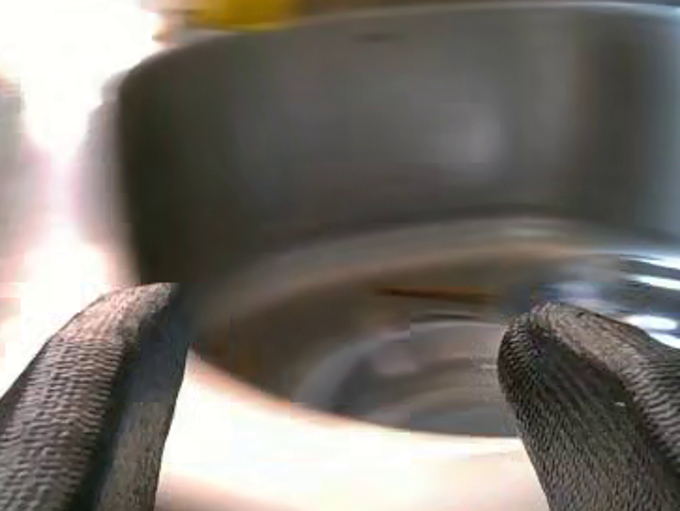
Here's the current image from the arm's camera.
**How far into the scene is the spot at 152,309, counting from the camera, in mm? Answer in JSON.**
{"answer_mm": 88}

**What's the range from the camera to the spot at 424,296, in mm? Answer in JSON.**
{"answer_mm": 589}

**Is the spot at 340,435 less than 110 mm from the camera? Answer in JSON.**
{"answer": false}

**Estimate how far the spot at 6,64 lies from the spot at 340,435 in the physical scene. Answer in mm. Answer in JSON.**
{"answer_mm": 395}

